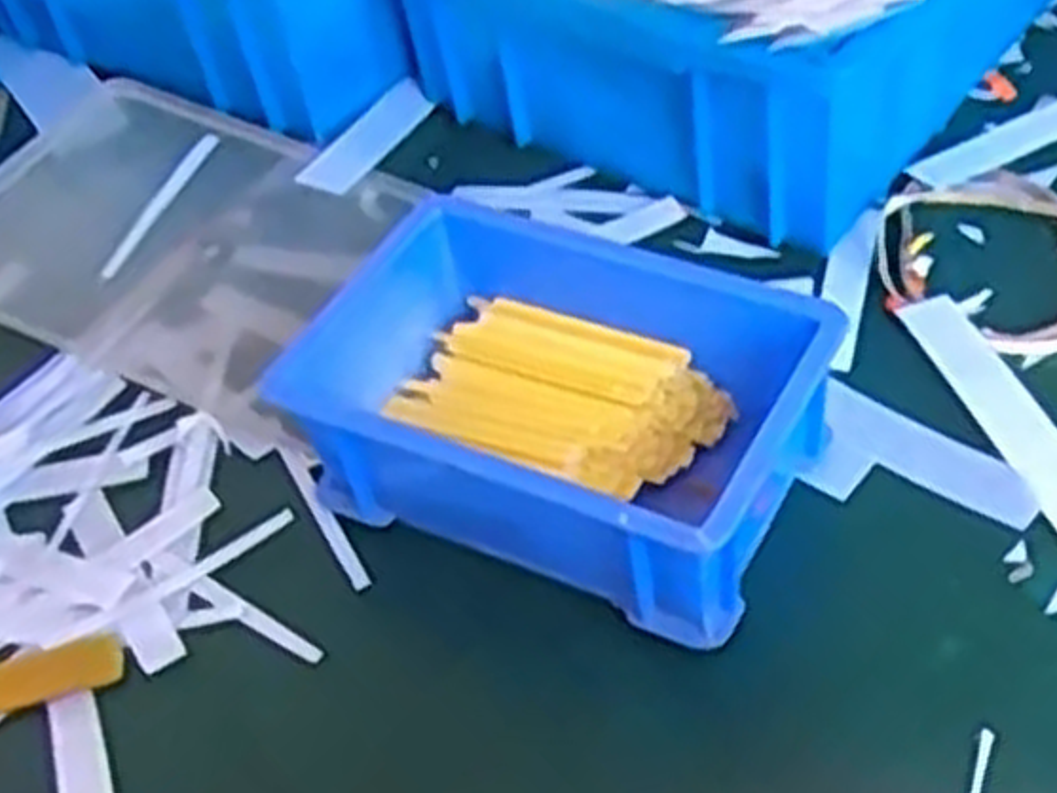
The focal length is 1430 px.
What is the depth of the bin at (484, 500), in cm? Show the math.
Endpoints: (317, 313), (789, 493)
True size ~ 14.9 cm
Size in pixels = sqrt((789 - 317)**2 + (493 - 313)**2) = 505 px
Depth = focal length * true size / size in pixels = 1430 * 14.9 / 505 = 42.2 cm
